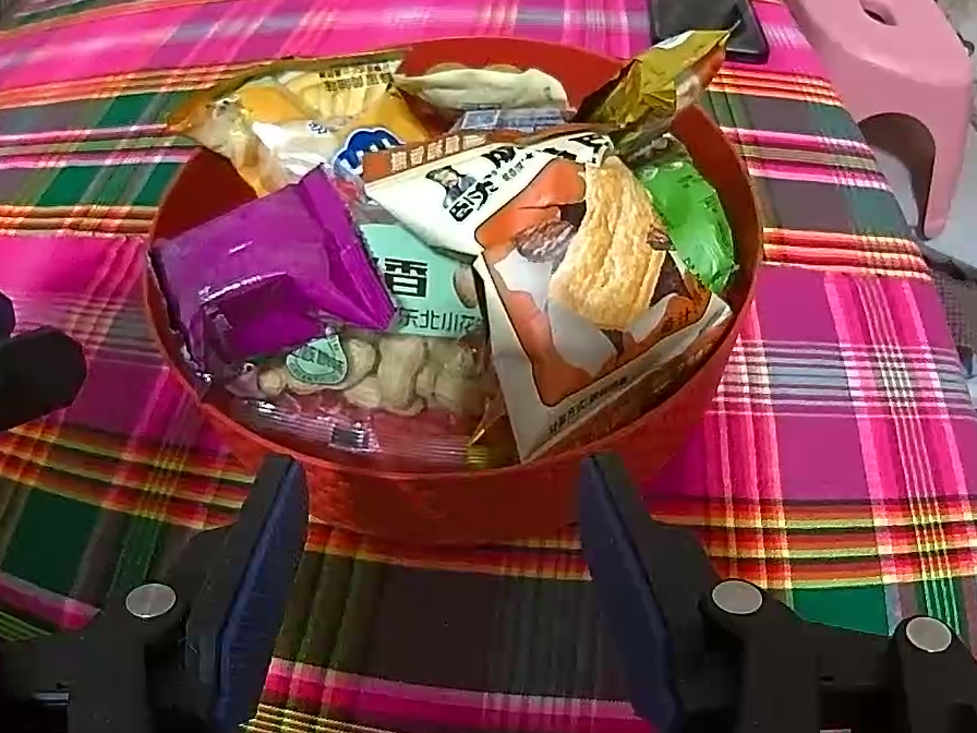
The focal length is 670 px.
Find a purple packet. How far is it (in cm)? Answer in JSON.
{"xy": [262, 278], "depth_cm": 17.1}
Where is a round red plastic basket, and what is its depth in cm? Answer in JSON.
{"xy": [528, 500], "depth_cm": 16.6}
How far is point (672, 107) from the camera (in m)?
0.184
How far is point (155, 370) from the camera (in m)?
0.254
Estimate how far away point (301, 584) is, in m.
0.193
